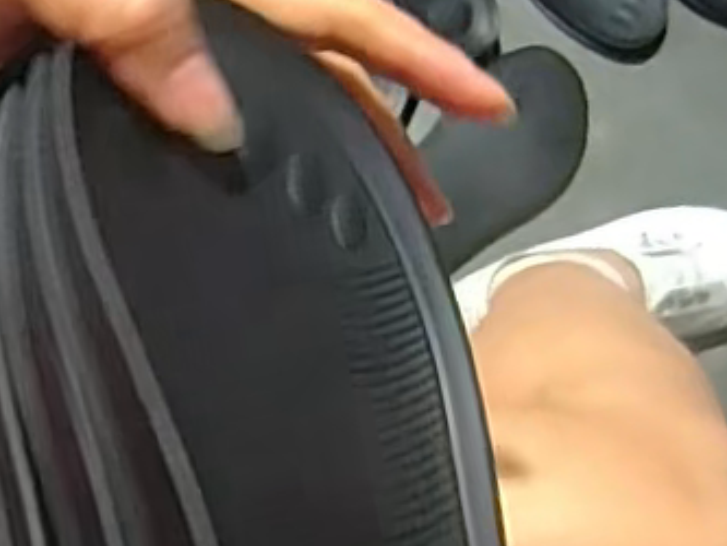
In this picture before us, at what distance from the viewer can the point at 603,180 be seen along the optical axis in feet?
2.934

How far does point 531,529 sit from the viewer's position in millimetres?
392

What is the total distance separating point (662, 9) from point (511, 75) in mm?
127

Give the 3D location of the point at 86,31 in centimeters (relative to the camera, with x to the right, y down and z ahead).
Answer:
(-5.4, -4.7, 24.3)

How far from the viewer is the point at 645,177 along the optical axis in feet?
2.947

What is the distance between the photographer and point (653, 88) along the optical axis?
910 millimetres

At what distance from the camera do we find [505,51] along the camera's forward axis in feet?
2.930

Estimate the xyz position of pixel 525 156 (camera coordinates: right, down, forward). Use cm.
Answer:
(11.5, -8.3, 88.6)

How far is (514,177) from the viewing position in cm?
88.3

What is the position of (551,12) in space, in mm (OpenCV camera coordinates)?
(137, -190, 905)

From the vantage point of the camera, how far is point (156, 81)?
24.7 centimetres

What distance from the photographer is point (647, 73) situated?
911mm

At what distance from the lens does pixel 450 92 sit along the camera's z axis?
0.958ft
